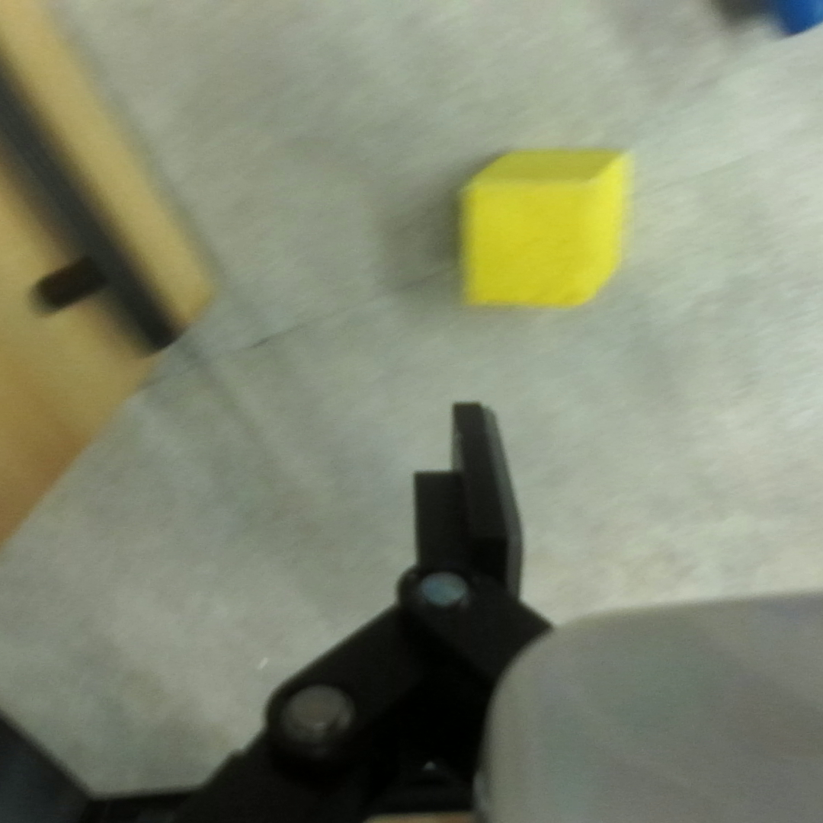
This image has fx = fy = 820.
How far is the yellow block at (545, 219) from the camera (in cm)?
25.1
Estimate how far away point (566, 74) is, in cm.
24.5
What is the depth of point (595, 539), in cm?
35.6
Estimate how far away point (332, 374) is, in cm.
33.4
